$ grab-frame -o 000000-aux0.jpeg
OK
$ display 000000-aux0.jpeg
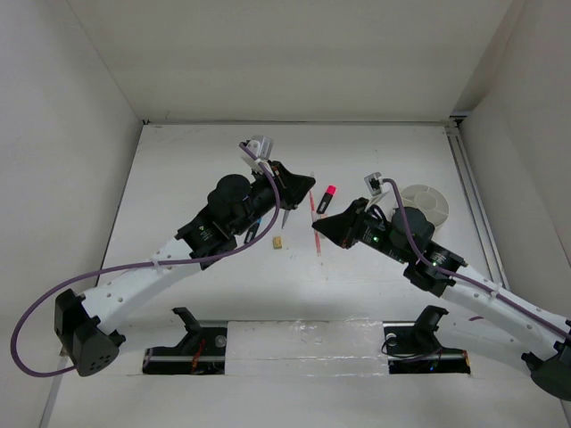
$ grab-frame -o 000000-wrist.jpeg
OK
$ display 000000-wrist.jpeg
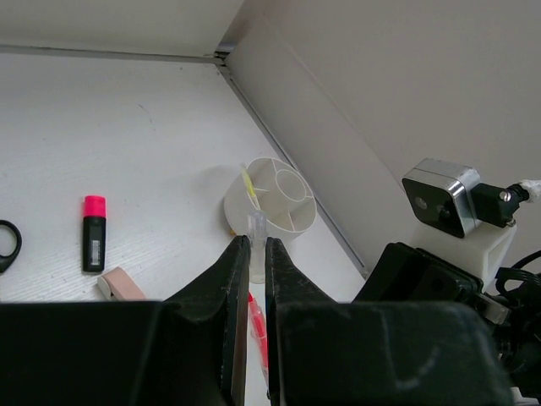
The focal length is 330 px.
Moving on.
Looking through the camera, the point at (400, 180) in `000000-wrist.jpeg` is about 27.8 inches away.
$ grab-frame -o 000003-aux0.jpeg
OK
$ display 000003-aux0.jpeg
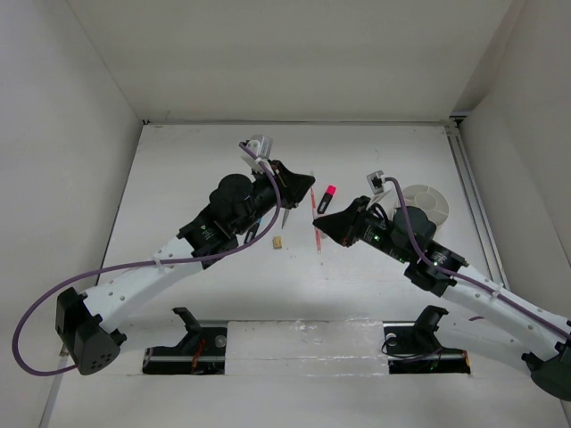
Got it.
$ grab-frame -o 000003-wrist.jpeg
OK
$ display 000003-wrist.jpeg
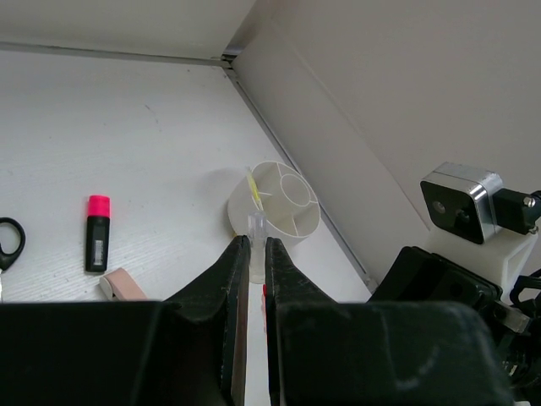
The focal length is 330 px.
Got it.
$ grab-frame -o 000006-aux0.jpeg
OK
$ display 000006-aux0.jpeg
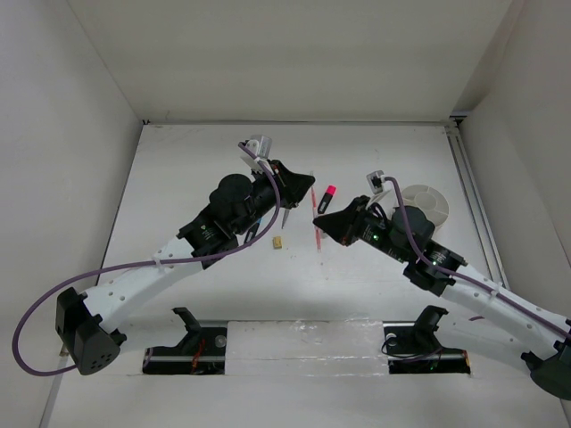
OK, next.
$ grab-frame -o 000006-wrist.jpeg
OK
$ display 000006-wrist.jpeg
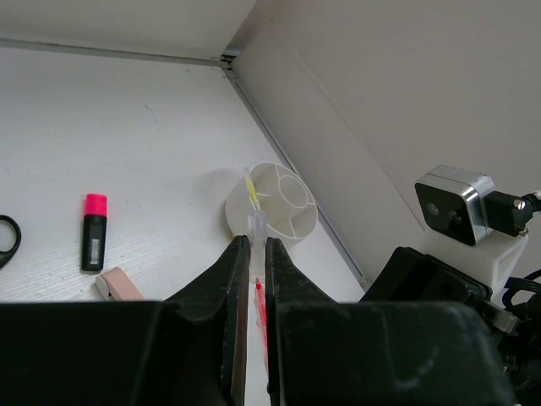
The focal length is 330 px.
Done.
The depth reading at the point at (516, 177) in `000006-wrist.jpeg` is 23.0 inches.
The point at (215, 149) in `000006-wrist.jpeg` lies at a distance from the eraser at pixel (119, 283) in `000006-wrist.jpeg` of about 13.6 inches.
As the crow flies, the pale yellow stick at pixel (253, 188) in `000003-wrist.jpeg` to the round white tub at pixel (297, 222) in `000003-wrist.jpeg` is 4.4 inches.
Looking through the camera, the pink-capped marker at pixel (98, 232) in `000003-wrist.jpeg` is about 16.7 inches away.
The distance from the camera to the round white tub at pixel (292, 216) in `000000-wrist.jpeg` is 22.7 inches.
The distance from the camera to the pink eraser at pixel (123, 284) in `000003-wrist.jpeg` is 15.4 inches.
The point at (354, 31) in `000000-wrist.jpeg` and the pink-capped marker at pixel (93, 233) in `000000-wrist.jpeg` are 24.6 inches apart.
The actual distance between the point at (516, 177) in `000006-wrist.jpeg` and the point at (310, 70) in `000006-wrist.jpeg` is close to 19.0 inches.
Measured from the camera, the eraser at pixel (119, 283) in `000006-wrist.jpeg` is 15.3 inches away.
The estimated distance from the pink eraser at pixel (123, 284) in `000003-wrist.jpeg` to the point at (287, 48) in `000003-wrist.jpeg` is 26.4 inches.
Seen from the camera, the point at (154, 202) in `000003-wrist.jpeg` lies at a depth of 20.1 inches.
